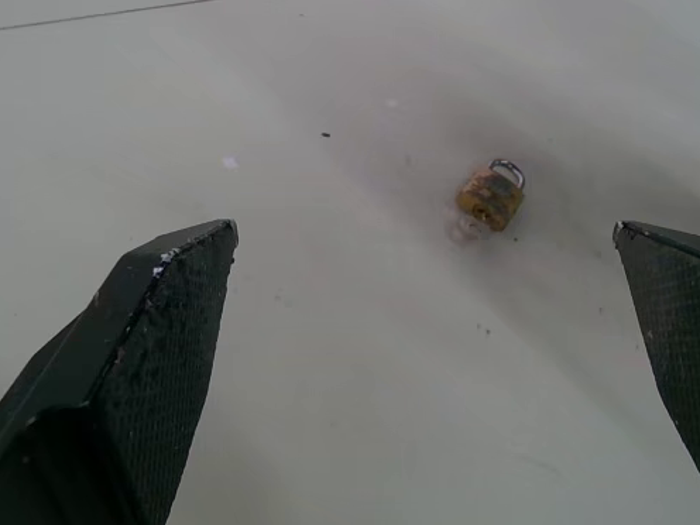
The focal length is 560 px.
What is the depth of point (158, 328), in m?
0.069
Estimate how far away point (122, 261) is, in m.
0.074
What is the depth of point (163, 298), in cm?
7.0
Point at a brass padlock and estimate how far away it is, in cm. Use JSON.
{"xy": [490, 195], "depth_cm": 22.6}
